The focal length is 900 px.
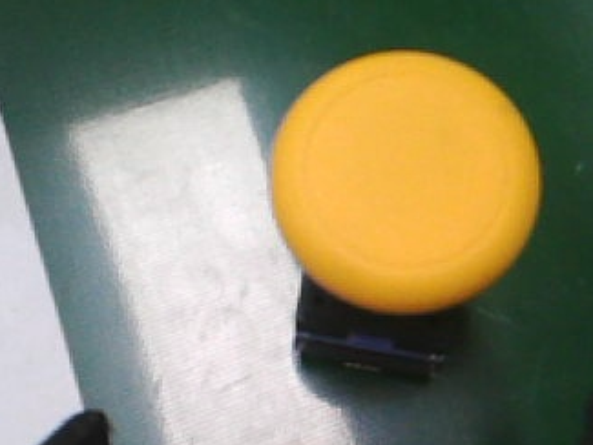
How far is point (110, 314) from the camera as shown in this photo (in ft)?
0.639

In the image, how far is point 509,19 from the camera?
8.37 inches

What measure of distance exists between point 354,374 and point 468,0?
94mm

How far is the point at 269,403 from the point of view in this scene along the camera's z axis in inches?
7.38

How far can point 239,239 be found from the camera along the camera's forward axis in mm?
199

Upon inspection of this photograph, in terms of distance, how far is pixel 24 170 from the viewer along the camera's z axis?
0.206m

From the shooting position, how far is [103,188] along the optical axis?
20.4cm

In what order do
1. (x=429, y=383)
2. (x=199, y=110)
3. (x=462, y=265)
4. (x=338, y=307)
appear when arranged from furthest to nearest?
(x=199, y=110), (x=429, y=383), (x=338, y=307), (x=462, y=265)

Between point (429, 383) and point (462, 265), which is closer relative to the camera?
point (462, 265)

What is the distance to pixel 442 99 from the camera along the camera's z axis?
126mm

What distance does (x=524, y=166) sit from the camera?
124mm

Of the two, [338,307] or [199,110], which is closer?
[338,307]

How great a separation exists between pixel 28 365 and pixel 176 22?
111 mm

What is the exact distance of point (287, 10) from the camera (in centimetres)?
21.6

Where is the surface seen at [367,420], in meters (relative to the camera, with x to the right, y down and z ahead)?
(0.015, 0.041, 0.186)

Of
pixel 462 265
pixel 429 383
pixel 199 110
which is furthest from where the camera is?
pixel 199 110

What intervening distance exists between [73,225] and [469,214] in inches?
4.26

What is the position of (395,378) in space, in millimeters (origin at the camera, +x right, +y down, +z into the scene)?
(21, 33, 188)

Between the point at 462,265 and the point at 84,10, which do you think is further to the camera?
the point at 84,10

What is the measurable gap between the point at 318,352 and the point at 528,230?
0.227 ft

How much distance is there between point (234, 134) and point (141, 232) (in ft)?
0.101

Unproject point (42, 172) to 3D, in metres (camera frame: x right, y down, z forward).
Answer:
(-0.057, -0.011, 0.205)

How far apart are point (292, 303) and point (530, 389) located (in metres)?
0.053
